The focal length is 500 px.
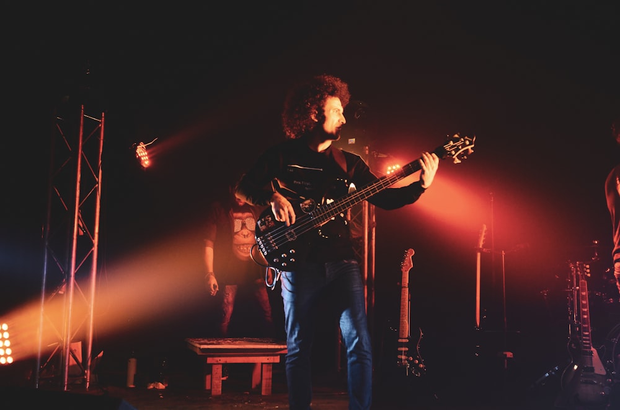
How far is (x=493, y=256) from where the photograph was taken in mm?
6434

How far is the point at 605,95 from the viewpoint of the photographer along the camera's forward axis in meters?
6.32

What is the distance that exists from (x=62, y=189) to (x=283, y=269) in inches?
165

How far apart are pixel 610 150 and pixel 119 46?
624 centimetres

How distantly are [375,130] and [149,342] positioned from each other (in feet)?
13.1

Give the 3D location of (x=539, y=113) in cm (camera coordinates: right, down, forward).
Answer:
(310, -125, 677)

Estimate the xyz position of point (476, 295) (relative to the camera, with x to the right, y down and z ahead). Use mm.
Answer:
(2116, 1154, 6352)

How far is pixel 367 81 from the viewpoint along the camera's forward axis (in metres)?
7.21

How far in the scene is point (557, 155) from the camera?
22.1 feet

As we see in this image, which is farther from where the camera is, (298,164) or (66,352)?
(66,352)

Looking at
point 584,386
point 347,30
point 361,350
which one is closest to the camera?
point 361,350

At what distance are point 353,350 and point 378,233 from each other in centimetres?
470

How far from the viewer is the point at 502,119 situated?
7020 mm

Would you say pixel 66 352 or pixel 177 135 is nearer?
pixel 66 352

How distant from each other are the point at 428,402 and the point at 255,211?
9.51ft

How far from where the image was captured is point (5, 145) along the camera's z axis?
17.3 ft

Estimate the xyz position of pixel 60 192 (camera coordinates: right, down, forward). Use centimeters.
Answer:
(-300, -15, 600)

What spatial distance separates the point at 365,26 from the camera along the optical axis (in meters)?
6.61

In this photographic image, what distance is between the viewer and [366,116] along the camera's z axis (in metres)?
6.18

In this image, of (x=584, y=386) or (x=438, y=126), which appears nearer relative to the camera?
(x=584, y=386)

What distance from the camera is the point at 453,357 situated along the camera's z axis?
6340 millimetres

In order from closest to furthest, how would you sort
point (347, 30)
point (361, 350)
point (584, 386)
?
point (361, 350), point (584, 386), point (347, 30)

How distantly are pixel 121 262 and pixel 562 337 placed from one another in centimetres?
560
